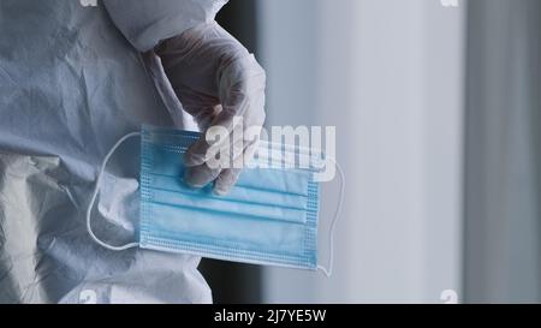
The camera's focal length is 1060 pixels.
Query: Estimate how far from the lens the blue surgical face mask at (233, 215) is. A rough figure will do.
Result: Approximately 91cm
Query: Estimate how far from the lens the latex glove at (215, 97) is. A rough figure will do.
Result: Approximately 93cm
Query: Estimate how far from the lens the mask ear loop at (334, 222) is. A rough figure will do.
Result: Approximately 101cm
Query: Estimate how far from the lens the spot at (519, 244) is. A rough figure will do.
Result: Approximately 95cm
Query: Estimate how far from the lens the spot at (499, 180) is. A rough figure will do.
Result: Approximately 95cm
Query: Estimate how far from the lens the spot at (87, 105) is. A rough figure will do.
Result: Approximately 85cm
